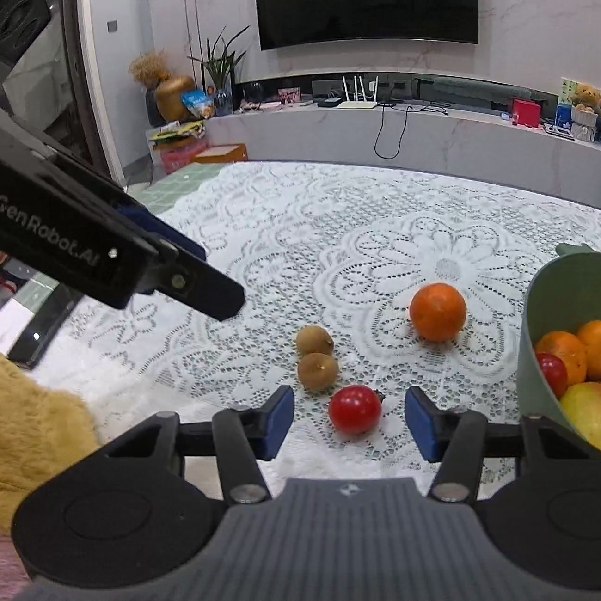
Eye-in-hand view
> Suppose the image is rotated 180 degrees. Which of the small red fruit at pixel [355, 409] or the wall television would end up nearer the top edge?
The small red fruit
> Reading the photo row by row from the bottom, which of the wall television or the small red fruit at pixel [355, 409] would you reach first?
The small red fruit
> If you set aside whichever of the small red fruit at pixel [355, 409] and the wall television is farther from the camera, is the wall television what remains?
No
